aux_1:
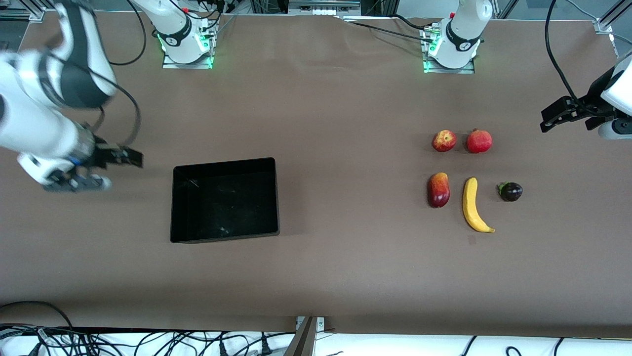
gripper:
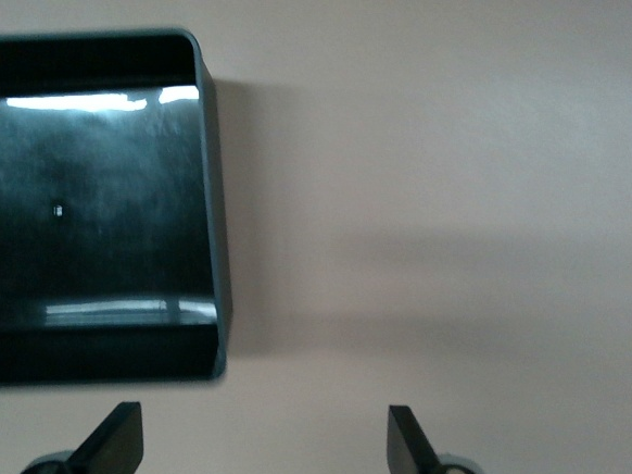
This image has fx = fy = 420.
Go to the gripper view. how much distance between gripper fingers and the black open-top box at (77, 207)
31.1 cm.
